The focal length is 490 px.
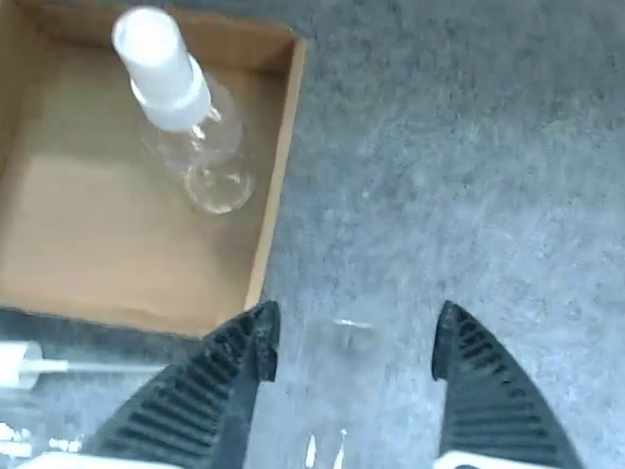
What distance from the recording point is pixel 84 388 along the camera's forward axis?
0.830ft

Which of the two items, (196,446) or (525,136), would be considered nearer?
(196,446)

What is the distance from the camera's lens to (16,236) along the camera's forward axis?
0.26 metres

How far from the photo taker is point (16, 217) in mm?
263

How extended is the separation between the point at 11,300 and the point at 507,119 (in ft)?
0.93

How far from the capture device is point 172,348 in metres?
0.26

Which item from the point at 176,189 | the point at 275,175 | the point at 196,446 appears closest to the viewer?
the point at 196,446

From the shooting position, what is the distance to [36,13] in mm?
256

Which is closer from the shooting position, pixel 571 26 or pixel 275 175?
pixel 275 175

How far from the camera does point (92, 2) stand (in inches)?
9.90

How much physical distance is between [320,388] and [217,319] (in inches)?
2.54

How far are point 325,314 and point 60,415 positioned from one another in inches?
5.60

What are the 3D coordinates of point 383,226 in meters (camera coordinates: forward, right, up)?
(0.272, 0.039, 0.005)

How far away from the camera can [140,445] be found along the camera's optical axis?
8.3 cm

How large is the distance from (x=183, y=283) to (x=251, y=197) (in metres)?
0.06

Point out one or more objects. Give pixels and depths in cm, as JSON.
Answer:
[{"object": "box", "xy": [74, 213], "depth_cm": 26.6}]

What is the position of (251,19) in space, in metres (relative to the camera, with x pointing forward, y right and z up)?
(0.289, -0.036, 0.127)

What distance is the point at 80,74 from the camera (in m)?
0.28
